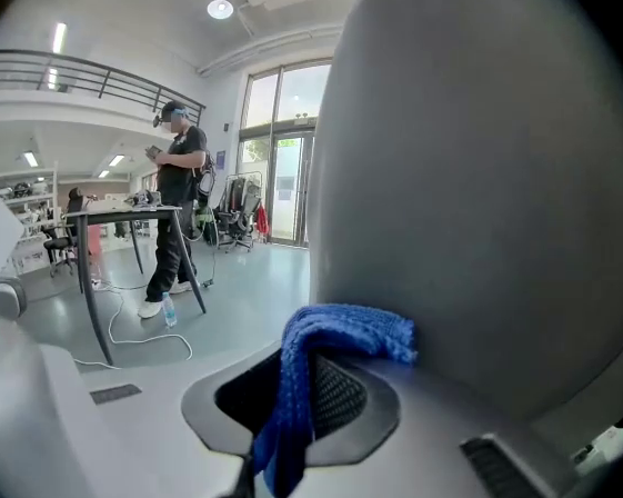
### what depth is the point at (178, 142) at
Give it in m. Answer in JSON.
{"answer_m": 0.919}

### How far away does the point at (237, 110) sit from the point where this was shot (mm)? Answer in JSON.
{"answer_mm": 3226}

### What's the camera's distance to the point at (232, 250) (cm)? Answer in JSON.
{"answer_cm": 282.5}

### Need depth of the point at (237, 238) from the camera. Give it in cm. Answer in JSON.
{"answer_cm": 297.6}

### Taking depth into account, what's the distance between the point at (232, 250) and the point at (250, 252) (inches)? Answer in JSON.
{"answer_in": 13.8}

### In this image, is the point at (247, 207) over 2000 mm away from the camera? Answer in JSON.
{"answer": true}

